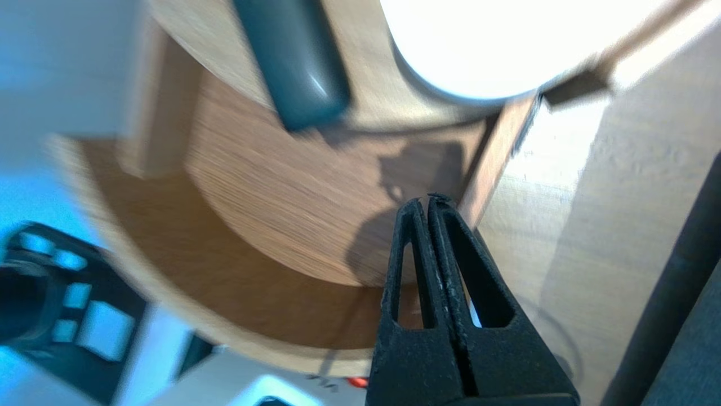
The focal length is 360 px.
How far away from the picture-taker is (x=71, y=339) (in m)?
0.432

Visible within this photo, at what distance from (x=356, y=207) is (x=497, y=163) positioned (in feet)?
0.414

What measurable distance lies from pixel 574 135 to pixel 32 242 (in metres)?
0.861

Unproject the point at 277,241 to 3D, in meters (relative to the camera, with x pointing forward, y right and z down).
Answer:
(0.347, -0.081, 0.035)

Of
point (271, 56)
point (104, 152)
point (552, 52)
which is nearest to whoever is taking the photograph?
point (552, 52)

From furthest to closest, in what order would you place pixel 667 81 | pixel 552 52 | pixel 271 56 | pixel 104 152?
1. pixel 667 81
2. pixel 104 152
3. pixel 271 56
4. pixel 552 52

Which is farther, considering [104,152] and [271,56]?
[104,152]

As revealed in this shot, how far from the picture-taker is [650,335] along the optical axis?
27.25 inches

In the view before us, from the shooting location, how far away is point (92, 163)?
0.278 metres

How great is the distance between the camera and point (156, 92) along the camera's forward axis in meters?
0.293

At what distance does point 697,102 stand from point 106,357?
0.954 m

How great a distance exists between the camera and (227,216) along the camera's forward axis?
1.164ft

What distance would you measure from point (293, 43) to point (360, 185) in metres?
0.143

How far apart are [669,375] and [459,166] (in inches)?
22.97

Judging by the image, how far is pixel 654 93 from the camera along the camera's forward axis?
63.1 centimetres

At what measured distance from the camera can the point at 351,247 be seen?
1.082 ft

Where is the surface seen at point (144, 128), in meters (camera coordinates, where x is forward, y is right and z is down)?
(0.295, -0.178, -0.061)

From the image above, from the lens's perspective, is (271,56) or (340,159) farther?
(340,159)

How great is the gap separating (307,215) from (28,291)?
1.073 feet

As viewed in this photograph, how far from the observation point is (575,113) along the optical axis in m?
0.682

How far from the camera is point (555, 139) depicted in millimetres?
698

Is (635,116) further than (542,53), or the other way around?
(635,116)

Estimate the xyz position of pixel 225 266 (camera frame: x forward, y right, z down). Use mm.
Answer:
(306, -115, 52)
